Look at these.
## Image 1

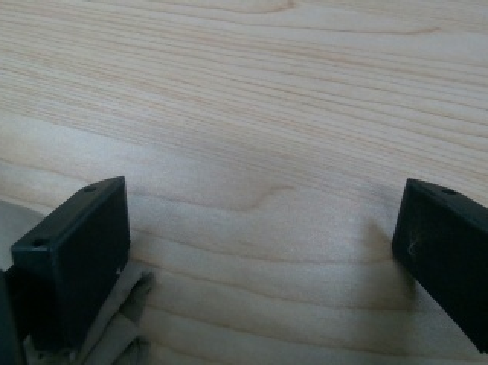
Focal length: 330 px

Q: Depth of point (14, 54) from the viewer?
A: Close to 136mm.
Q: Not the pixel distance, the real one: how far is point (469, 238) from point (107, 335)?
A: Approximately 81mm.
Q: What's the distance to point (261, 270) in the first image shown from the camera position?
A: 99mm or so.
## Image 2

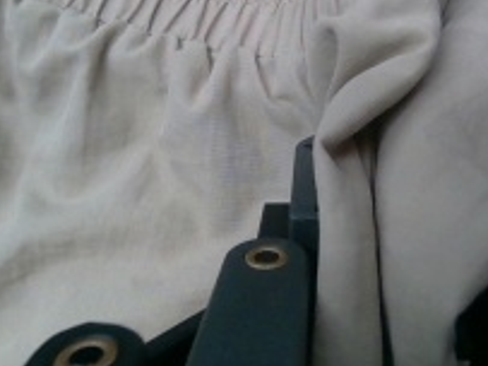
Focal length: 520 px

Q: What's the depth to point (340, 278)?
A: Estimated at 68mm.
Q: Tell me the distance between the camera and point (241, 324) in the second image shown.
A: It's roughly 59mm from the lens.
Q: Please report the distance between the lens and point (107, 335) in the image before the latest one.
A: It's roughly 75mm from the lens.
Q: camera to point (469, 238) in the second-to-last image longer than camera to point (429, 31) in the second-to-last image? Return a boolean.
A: False
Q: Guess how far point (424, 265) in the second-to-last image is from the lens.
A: Maybe 80mm.
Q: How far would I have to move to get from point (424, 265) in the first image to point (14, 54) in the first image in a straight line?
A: ~169mm
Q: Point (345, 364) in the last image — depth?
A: 67mm, roughly.
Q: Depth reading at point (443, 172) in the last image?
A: The depth is 63mm.
